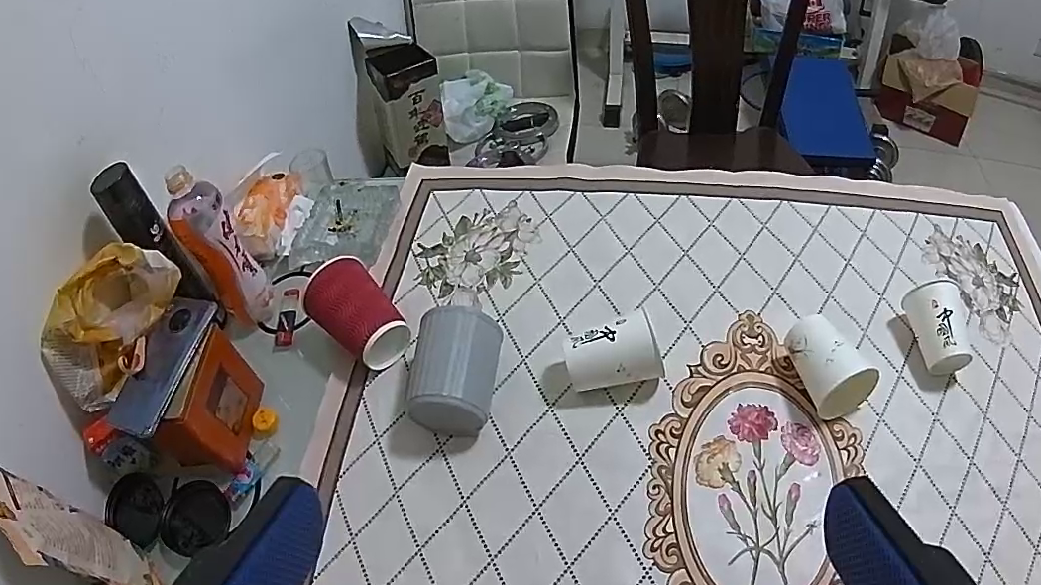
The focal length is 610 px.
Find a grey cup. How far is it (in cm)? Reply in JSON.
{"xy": [453, 369], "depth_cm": 54.4}
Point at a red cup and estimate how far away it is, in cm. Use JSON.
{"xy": [354, 308], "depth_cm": 60.4}
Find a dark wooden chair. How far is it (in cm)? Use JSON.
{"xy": [716, 46], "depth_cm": 124.4}
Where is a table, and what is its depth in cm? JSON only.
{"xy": [527, 582], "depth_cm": 48.8}
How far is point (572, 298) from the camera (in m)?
0.68
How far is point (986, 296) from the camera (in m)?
0.65
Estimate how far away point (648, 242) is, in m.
0.73
